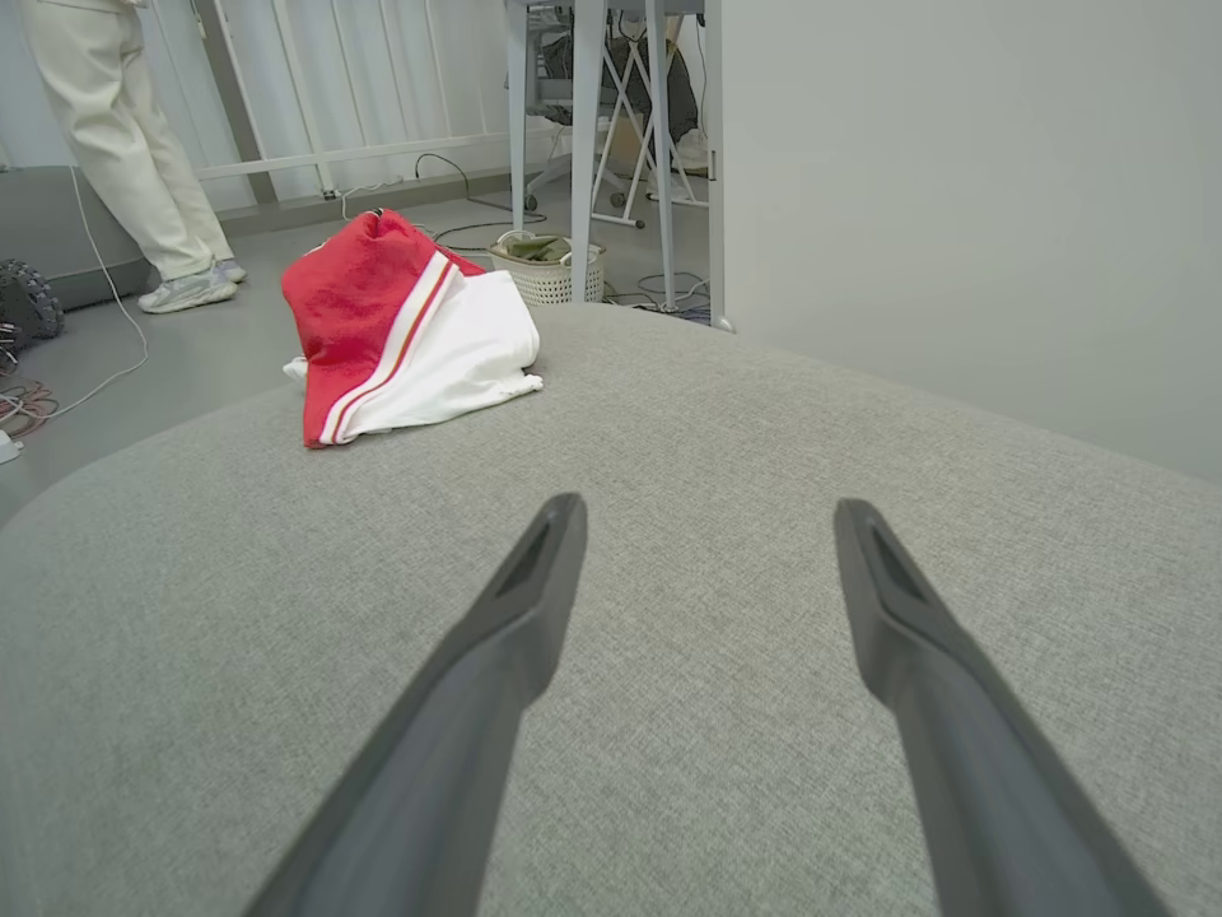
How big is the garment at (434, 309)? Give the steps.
True size ≈ 14.4 cm
Opposite edges: (301, 343), (517, 289)
Size in pixels = √((517 - 301)² + (343 - 289)²) = 223 px
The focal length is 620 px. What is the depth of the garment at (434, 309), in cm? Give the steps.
Depth = focal length · true size / size in pixels = 620 · 14.4 / 223 = 40.0 cm
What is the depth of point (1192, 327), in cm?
47.2
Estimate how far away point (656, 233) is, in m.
2.284
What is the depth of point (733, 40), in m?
0.677
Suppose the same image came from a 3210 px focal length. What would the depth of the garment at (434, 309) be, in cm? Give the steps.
Depth = focal length · true size / size in pixels = 3210 · 14.4 / 223 = 207.3 cm
